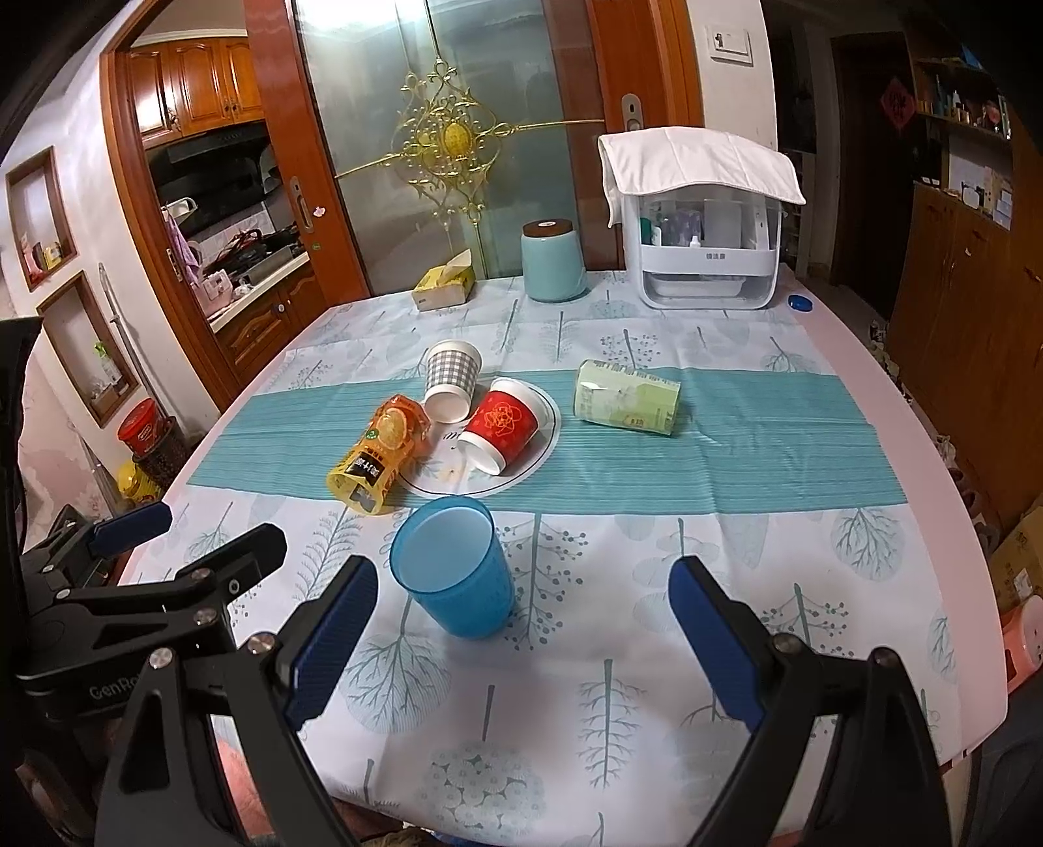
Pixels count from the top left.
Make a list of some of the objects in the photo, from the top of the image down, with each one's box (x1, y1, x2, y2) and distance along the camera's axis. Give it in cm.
- white cloth: [598, 126, 806, 226]; 42.5 cm
- white storage box: [599, 127, 804, 309]; 48.4 cm
- teal canister: [521, 219, 587, 302]; 62.6 cm
- yellow tissue box: [412, 250, 475, 311]; 69.8 cm
- white cloth: [125, 272, 966, 847]; 22.3 cm
- checkered paper cup: [423, 339, 482, 424]; 45.2 cm
- red paper cup: [458, 377, 550, 476]; 37.6 cm
- blue plastic cup: [390, 496, 514, 639]; 22.8 cm

